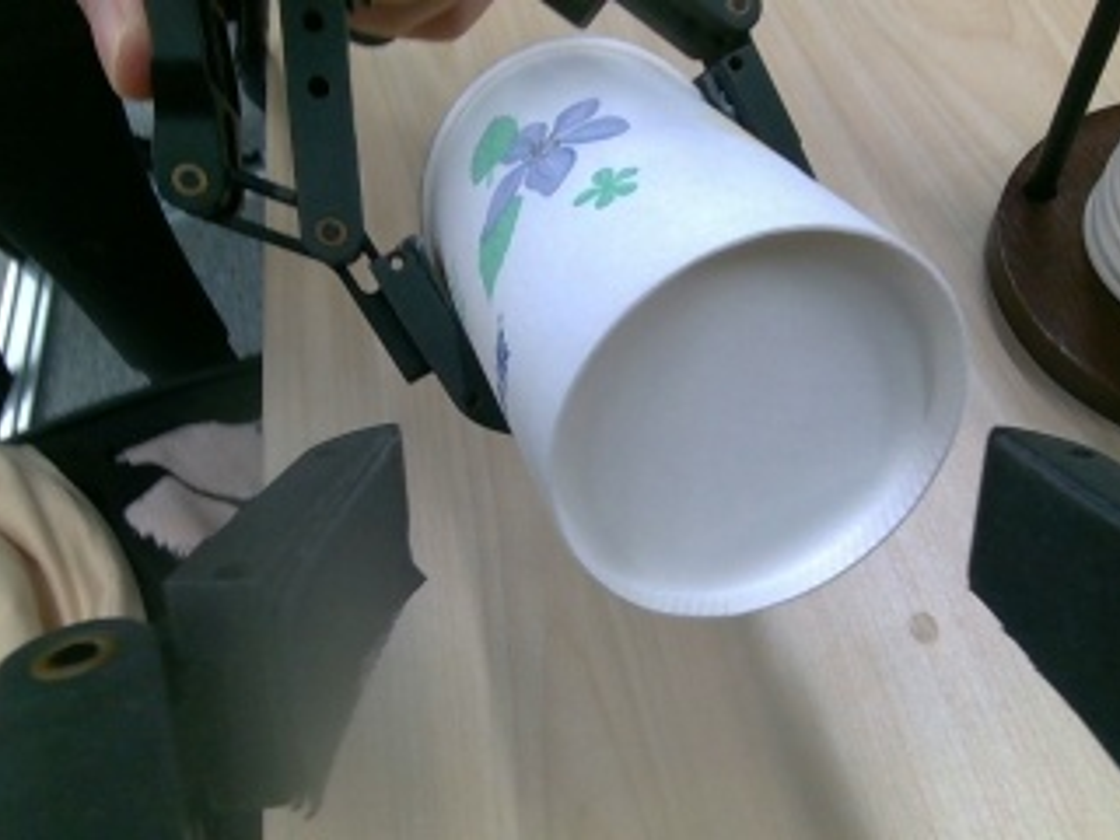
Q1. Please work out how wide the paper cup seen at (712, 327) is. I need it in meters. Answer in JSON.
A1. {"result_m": 0.047}

